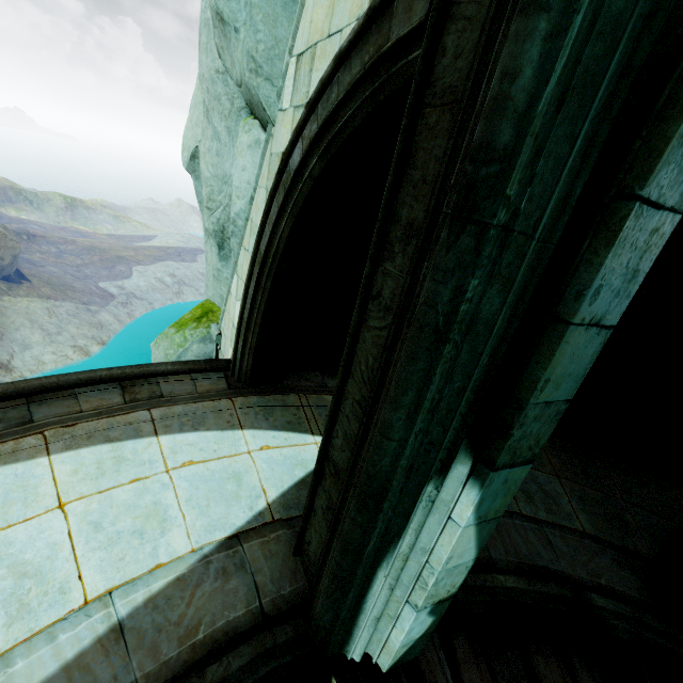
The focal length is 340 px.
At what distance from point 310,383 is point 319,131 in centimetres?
369

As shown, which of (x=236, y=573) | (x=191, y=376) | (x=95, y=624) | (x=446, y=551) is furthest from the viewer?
(x=191, y=376)

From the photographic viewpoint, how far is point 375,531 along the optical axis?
6.26ft

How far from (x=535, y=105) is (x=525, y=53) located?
14 cm

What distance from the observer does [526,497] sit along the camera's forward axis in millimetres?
4270

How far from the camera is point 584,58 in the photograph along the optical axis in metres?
1.05

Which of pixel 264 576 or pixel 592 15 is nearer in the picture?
pixel 592 15

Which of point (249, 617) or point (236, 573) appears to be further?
point (236, 573)

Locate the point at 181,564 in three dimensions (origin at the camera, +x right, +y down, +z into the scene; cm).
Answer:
(-126, 176, 271)

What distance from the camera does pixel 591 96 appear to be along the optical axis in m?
1.09

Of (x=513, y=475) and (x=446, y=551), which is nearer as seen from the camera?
(x=513, y=475)

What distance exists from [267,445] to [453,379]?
3094 millimetres

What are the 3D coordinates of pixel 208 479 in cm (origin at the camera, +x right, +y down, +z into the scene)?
(-135, 140, 346)

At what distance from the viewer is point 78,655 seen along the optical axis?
6.92ft

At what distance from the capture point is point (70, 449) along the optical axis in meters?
3.42

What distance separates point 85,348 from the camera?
3028 cm

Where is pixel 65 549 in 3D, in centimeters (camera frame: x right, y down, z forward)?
(-211, 159, 262)

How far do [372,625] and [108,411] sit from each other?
3577 mm

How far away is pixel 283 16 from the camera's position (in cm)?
320

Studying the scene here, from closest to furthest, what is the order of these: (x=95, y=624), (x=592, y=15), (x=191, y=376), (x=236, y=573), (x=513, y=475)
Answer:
(x=592, y=15) < (x=513, y=475) < (x=95, y=624) < (x=236, y=573) < (x=191, y=376)

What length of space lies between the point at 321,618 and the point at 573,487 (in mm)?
4080

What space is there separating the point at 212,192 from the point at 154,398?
3770 mm

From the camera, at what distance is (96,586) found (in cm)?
245
